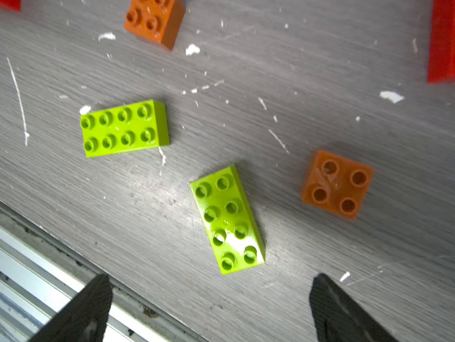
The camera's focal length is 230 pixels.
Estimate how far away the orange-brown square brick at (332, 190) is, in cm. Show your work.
Real size ≈ 3.1 cm
Edges: (325, 210), (345, 158)
Size in the image = √((345 − 325)² + (210 − 158)²) = 56 px
Distance from the camera = focal length × real size / size in the image = 230 × 3.1 / 56 = 12.7 cm
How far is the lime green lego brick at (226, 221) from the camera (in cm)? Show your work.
Real size ≈ 3.3 cm
Edges: (205, 229), (252, 212)
Size in the image = √((252 − 205)² + (229 − 212)²) = 50 px
Distance from the camera = focal length × real size / size in the image = 230 × 3.3 / 50 = 15.2 cm
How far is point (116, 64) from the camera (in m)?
0.192
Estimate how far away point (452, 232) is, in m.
0.140
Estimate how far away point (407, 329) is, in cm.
15.0
